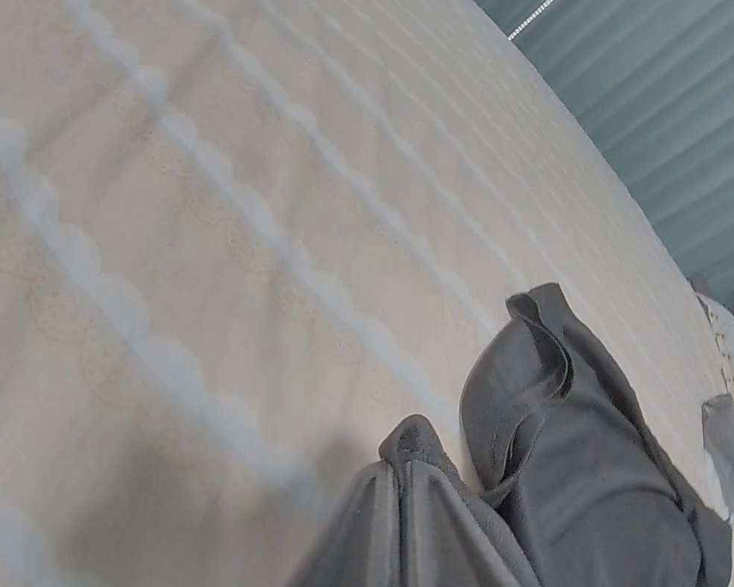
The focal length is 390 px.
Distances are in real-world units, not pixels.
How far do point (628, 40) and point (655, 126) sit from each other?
35.1 cm

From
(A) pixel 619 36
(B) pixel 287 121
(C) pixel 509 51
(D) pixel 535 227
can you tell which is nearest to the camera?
(B) pixel 287 121

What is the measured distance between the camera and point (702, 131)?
1083 mm

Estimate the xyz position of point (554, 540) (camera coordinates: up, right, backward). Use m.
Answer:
(-0.152, 0.110, -0.195)

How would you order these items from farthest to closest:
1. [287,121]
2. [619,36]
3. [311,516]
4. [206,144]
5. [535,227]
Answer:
[619,36], [535,227], [287,121], [206,144], [311,516]

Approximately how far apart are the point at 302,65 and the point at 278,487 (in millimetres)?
265

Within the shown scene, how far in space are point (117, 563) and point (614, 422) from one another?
355 millimetres

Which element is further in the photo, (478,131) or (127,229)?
(478,131)

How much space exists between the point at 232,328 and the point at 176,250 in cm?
3.9

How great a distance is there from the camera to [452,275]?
9.80 inches

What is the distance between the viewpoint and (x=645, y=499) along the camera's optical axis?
28.2 centimetres

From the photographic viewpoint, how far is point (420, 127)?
0.31 m

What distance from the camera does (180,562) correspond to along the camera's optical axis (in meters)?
0.10

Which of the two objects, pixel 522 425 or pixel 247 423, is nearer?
pixel 247 423

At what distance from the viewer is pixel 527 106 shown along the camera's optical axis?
2.067 ft

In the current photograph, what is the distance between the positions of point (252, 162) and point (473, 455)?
0.623 ft

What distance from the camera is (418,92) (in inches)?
13.69

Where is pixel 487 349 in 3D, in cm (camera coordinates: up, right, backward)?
(-3.6, 7.6, -23.5)

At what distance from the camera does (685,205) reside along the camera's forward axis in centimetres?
127.0

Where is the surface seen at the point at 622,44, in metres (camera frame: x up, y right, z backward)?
(0.920, 0.936, -1.077)

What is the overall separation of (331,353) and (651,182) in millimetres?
1700

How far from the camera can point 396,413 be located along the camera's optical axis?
178mm

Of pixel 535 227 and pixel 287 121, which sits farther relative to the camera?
pixel 535 227
